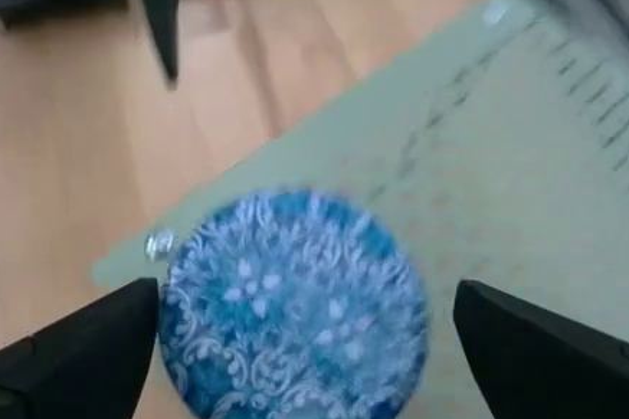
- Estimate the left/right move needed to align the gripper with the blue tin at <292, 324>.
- 0.6cm left
